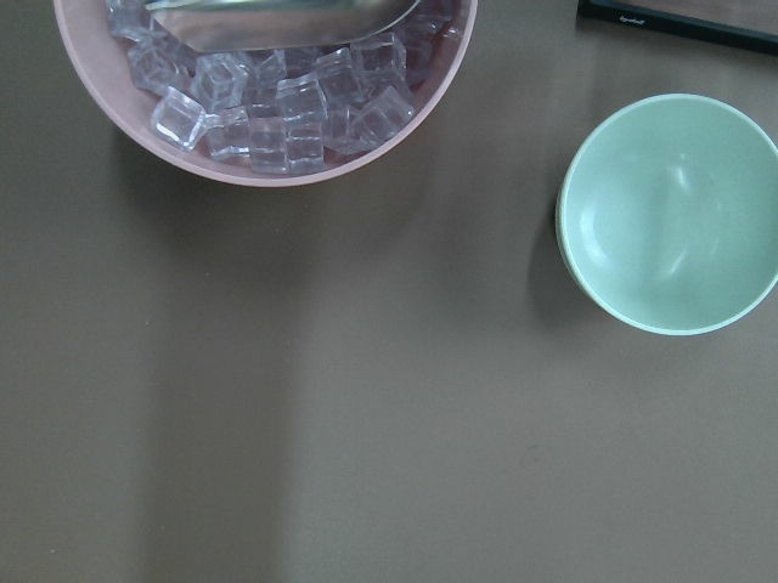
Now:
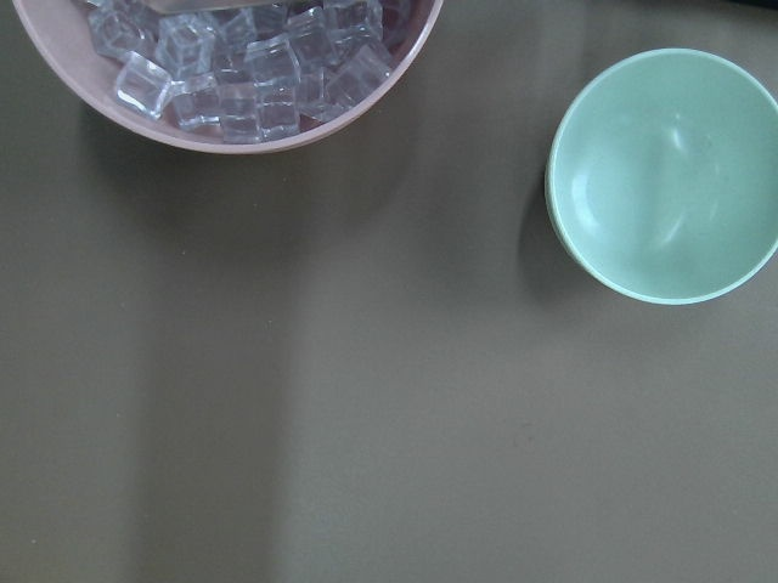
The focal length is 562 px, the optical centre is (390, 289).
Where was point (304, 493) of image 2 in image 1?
[316, 510]
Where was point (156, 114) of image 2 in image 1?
[189, 145]
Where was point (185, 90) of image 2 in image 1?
[217, 123]
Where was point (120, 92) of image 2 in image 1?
[159, 125]
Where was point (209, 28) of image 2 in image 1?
[242, 65]
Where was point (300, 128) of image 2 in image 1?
[324, 159]
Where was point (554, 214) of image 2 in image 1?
[564, 244]
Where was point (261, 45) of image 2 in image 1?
[291, 83]
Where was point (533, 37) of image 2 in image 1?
[545, 76]
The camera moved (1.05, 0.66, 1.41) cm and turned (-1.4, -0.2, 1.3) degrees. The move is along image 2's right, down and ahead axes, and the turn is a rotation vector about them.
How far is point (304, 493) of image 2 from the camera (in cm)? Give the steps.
Same point in image 1: (316, 510)
Lens distortion: small
Without the rotation = (316, 510) rotated by (1.4, 0.2, -1.3) degrees = (323, 496)
Parallax in x = 323 - 304 = 19 px
Pixels from centre = 323 - 390 = -67 px
Depth = (focal length · move right - pixels from centre · move ahead) / parallax = (562 · 1.05 - (-67) · 1.41) / 19 = (590.1 - (-94.47)) / 19 = 684.57 / 19 = 36.0 cm
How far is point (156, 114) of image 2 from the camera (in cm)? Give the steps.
Same point in image 1: (189, 145)
Lens distortion: small
Without the rotation = (189, 145) rotated by (1.4, 0.2, -1.3) degrees = (187, 135)
Parallax in x = 187 - 156 = 31 px
Pixels from centre = 187 - 390 = -203 px
Depth = (focal length · move right - pixels from centre · move ahead) / parallax = (562 · 1.05 - (-203) · 1.41) / 31 = (590.1 - (-286.23)) / 31 = 876.33 / 31 = 28.3 cm
